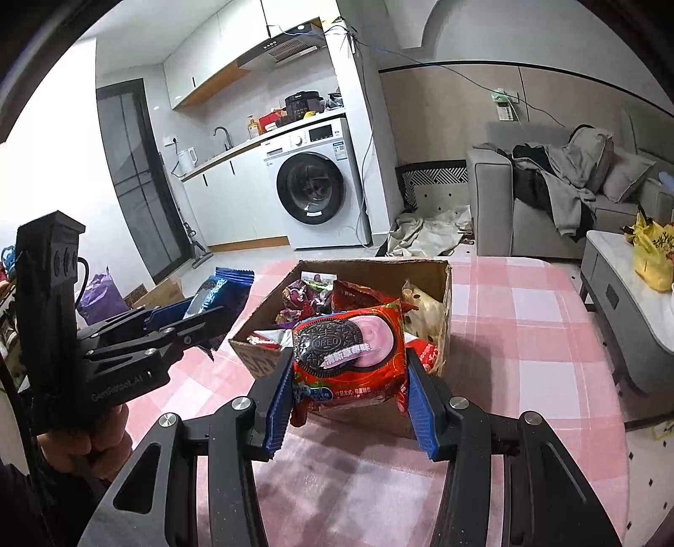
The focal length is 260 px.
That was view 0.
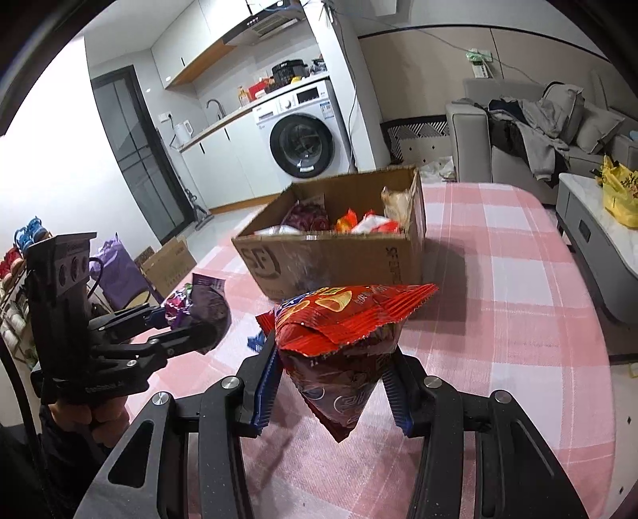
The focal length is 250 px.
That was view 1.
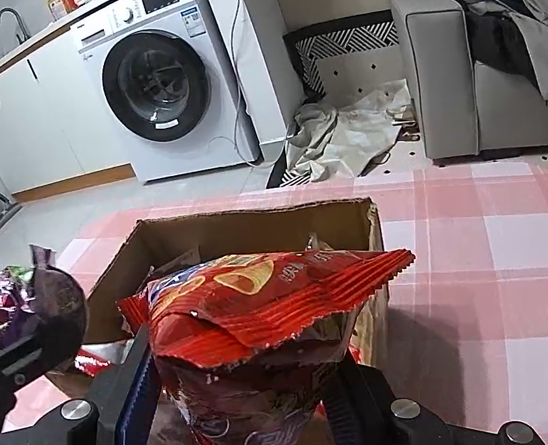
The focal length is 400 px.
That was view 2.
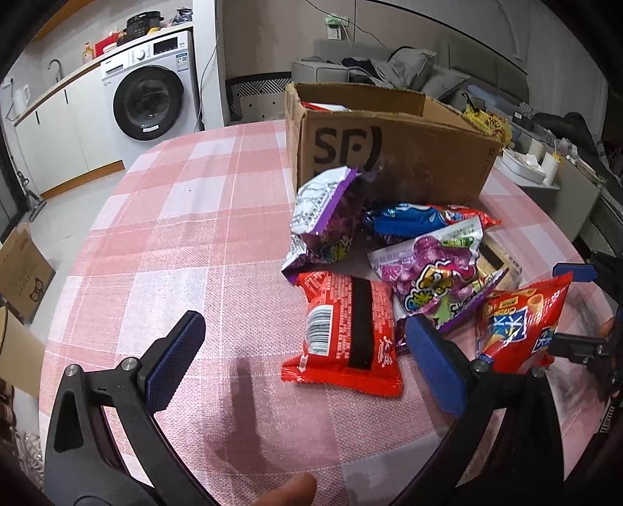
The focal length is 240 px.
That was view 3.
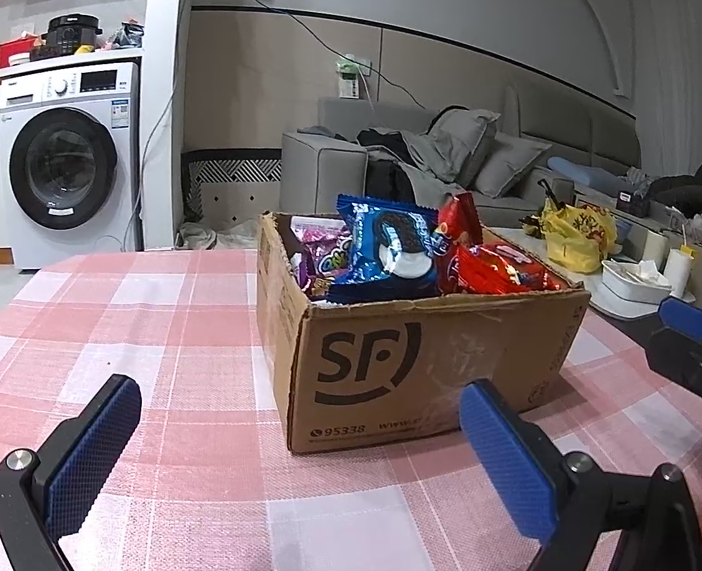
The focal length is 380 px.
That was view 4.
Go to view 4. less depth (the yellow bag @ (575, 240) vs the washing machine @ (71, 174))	the yellow bag
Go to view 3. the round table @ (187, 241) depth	0.27m
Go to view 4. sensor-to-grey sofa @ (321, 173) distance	1.83m
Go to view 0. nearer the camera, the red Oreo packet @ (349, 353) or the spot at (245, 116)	the red Oreo packet @ (349, 353)
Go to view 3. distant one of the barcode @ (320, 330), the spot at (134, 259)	the spot at (134, 259)
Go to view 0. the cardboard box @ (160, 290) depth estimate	1.34m
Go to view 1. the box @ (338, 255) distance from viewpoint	0.25m
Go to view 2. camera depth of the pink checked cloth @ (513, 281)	0.34m
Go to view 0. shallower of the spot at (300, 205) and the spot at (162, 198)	the spot at (300, 205)
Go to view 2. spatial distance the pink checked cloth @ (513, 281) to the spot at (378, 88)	2.07m
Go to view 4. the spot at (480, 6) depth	2.40m
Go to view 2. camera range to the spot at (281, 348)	0.08m
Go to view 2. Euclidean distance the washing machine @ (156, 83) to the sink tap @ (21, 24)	1.57m
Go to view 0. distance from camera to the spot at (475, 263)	0.51m
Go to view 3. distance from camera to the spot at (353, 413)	0.14m
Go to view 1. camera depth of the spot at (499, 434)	0.05m
